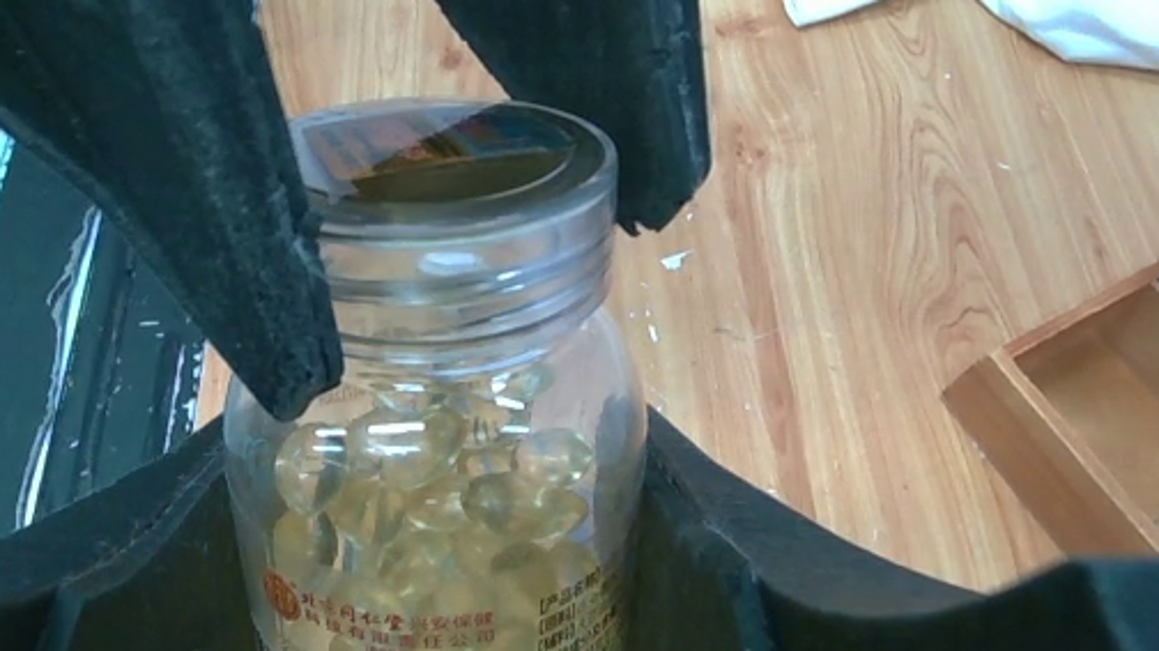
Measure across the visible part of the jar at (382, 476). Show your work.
True size ≈ 4.6 cm
Endpoints: (228, 476), (640, 476)
Apparent size = 640 − 228 = 412 px
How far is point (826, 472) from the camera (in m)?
0.39
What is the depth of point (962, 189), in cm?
46.4
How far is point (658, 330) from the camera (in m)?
0.42
